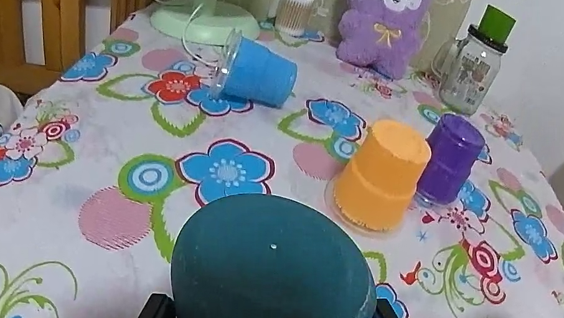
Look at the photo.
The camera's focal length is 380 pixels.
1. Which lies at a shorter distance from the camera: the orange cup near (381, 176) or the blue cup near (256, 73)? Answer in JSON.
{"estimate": "orange cup"}
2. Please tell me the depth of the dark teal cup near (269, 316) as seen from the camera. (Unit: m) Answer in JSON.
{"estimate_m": 0.088}
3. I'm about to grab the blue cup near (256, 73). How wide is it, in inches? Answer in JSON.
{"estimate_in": 3.2}
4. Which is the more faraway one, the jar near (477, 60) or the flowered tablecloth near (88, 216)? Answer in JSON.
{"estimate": "jar"}
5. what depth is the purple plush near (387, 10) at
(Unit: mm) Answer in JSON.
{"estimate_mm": 517}
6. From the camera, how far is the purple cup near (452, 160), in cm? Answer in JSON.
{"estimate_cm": 33.7}
